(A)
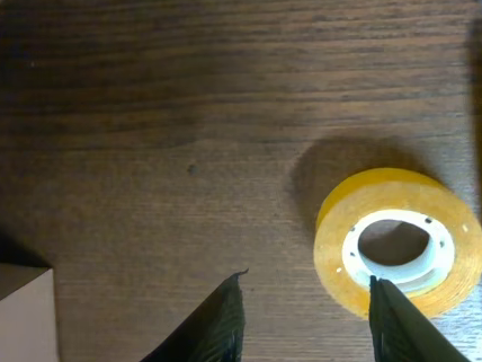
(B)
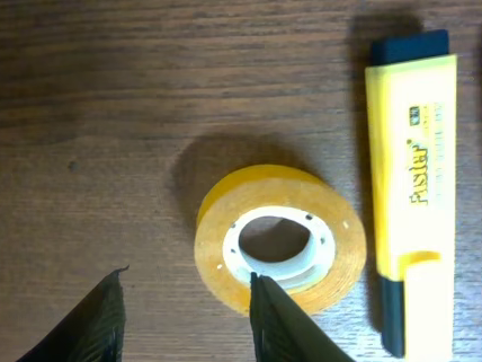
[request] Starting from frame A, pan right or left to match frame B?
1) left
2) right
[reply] 2
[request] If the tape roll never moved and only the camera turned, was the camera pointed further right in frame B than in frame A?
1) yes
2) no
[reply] 1
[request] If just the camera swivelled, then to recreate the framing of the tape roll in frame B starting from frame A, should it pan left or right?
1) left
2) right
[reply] 2
